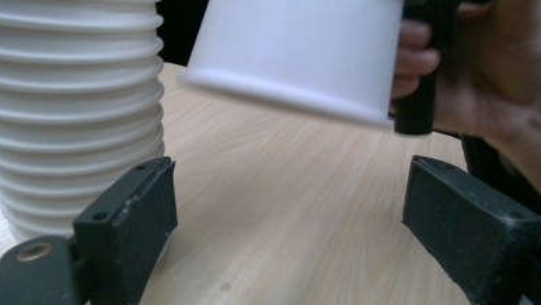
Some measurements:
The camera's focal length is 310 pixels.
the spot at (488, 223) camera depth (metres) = 0.068
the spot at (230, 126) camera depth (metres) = 0.392
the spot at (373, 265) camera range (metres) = 0.219
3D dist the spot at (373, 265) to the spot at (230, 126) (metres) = 0.242
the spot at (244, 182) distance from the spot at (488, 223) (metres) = 0.233
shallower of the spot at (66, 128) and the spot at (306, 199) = spot at (66, 128)
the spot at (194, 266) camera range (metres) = 0.200
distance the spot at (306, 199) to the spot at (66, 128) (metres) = 0.200
